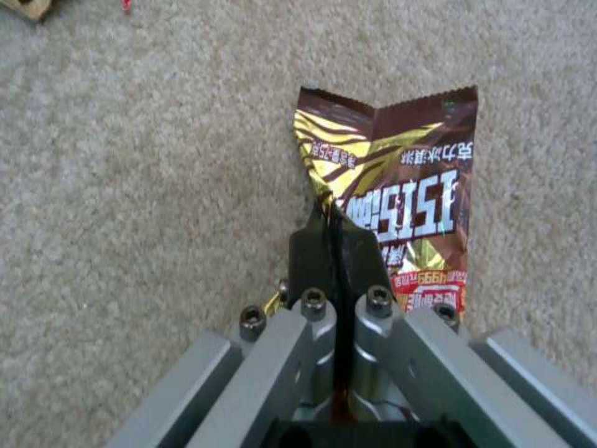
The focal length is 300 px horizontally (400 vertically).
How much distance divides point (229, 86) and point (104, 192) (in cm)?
6.1

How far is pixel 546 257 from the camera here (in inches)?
5.22

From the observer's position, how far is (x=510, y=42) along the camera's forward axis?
16.9cm

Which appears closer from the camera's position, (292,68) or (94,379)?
(94,379)

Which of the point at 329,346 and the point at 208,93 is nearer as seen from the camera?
the point at 329,346

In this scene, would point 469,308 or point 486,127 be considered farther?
point 486,127

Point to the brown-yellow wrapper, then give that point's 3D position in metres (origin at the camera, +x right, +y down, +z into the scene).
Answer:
(403, 192), at (0.042, -0.010, 0.121)

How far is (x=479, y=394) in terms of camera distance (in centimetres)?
6.0

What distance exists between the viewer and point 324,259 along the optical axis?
4.14 inches

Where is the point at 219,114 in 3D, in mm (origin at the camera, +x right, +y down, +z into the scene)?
(-34, -36, 131)

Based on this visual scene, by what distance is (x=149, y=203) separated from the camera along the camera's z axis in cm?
11.6

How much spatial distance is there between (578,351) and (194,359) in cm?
14.7

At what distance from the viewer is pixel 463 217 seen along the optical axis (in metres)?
0.116

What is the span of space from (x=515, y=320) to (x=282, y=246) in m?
0.097

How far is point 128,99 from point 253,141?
0.178 ft

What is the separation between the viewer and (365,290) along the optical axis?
0.096 meters

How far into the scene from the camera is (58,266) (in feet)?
0.346

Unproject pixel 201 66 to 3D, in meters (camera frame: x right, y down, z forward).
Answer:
(-0.044, -0.054, 0.137)
